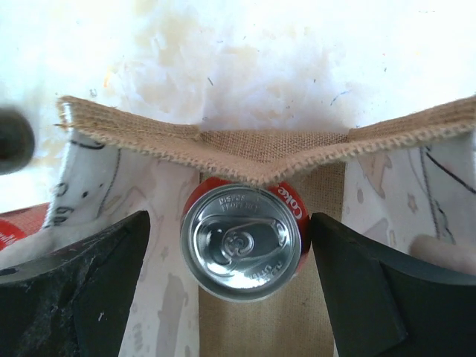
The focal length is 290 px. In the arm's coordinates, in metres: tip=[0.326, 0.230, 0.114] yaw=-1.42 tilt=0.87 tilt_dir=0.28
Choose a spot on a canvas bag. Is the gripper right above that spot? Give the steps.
Canvas bag: at (288, 323)
Where the gripper would land: (230, 220)
Gap right in the picture ≈ 0.032 m
Gap up in the picture ≈ -0.102 m
Picture right, in the arm's axes = (cos(yaw), sin(yaw)) = (cos(-1.42), sin(-1.42)) = (0.150, -0.989)
Picture up, in the arm's axes = (-sin(yaw), cos(yaw)) = (0.989, 0.150)
Move = gap right × picture right + gap up × picture up = 0.032 × (0.150, -0.989) + (-0.102) × (0.989, 0.150) = (-0.096, -0.047) m
Goal = tip + move = (0.326, 0.230) + (-0.096, -0.047) = (0.230, 0.183) m
Distance to move = √((-0.096)² + (-0.047)²) = 0.107 m
Lined up (within 0.02 m)? 0.107 ≥ 0.02, so no
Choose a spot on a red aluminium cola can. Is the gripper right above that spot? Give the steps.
Red aluminium cola can: at (245, 242)
Where the gripper would land: (230, 220)
Gap right in the picture ≈ 0.010 m
Gap up in the picture ≈ -0.007 m
Picture right, in the arm's axes = (cos(yaw), sin(yaw)) = (cos(-1.42), sin(-1.42)) = (0.150, -0.989)
Picture up, in the arm's axes = (-sin(yaw), cos(yaw)) = (0.989, 0.150)
Move = gap right × picture right + gap up × picture up = 0.010 × (0.150, -0.989) + (-0.007) × (0.989, 0.150) = (-0.005, -0.011) m
Goal = tip + move = (0.326, 0.230) + (-0.005, -0.011) = (0.321, 0.219) m
Distance to move = √((-0.005)² + (-0.011)²) = 0.012 m
Lined up (within 0.02 m)? 0.012 < 0.02, so yes
